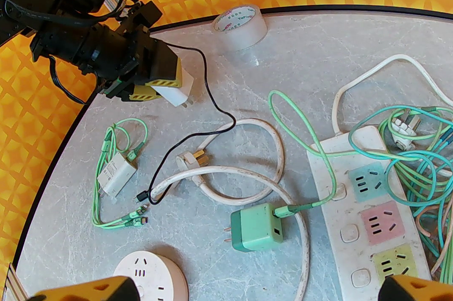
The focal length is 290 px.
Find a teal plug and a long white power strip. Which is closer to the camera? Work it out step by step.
Teal plug: at (255, 228), depth ≈ 26.3 cm
Long white power strip: at (372, 230), depth ≈ 22.0 cm
Compare the depths: 22.0 < 26.3
Closer: long white power strip
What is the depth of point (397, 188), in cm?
22.9
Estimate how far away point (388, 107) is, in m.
0.304
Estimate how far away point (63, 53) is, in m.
0.239
